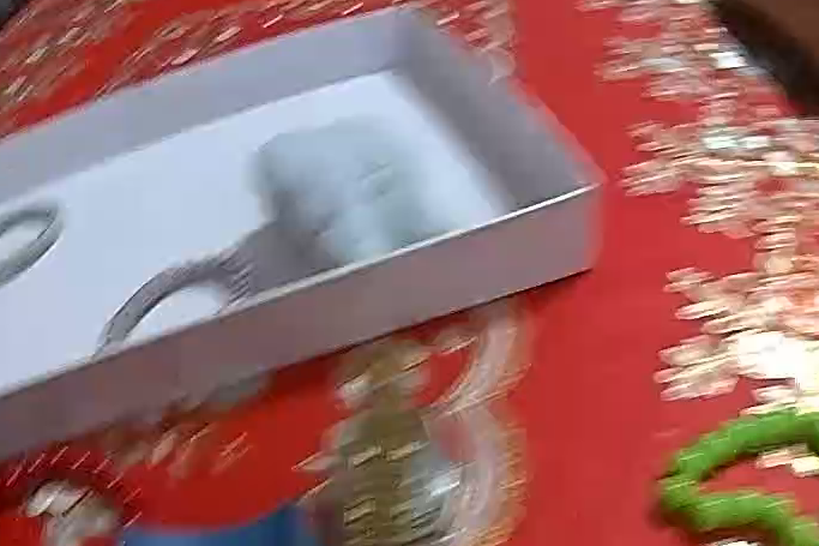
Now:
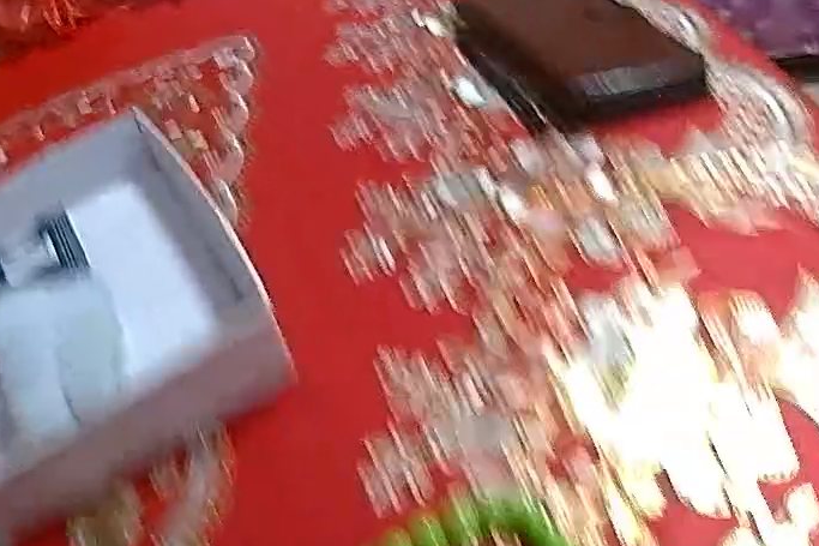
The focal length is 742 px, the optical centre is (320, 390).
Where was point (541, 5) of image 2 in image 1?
[799, 0]
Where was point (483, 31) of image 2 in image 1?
[744, 11]
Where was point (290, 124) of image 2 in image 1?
[549, 55]
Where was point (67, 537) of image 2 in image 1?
[331, 381]
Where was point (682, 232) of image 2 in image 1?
out of view
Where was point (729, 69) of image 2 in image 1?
out of view
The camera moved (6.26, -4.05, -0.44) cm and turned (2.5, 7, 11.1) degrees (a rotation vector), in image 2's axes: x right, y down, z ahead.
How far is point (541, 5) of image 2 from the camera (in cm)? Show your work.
Match in image 1: (799, 0)
Lens distortion: too large to triangulate
Estimated depth ≈ 37.2 cm
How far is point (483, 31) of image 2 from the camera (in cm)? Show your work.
Match in image 1: (744, 11)
Lens distortion: too large to triangulate
Estimated depth ≈ 37.6 cm
